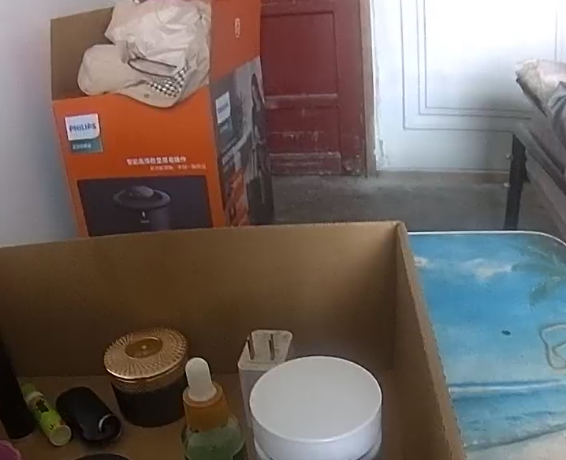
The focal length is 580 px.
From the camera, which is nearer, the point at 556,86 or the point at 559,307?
the point at 559,307

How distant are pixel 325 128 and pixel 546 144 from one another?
3.219 feet

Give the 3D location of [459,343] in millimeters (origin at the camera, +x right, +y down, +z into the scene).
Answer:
(131, 81, 415)

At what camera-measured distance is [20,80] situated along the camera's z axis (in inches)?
52.53

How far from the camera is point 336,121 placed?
2045mm

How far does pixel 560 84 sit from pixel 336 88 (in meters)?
1.124

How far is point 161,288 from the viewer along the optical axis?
14.90 inches

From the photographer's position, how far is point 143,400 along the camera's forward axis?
345 millimetres

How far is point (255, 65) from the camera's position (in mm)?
1562

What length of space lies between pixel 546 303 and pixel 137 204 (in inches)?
43.85

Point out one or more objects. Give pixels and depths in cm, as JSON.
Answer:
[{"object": "white-capped bottle", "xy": [318, 431], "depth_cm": 19.7}]

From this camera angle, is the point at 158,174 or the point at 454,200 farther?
the point at 454,200

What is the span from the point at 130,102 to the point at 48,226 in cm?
41.3

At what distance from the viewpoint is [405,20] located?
6.133ft

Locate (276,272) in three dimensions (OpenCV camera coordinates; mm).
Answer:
(-4, 26, 367)

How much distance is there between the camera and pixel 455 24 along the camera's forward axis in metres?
1.849

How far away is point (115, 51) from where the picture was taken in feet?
4.323
